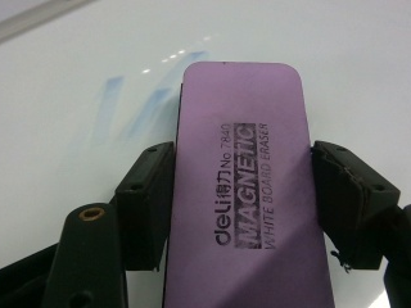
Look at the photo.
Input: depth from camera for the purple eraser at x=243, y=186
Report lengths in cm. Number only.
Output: 8.7
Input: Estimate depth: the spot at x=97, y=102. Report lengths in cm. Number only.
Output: 15.1
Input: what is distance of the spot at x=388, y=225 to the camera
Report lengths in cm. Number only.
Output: 6.6
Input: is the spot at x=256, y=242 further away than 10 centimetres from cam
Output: no
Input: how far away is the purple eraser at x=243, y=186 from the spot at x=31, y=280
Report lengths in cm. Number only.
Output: 5.8
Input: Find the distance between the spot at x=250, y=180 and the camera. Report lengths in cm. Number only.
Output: 8.8
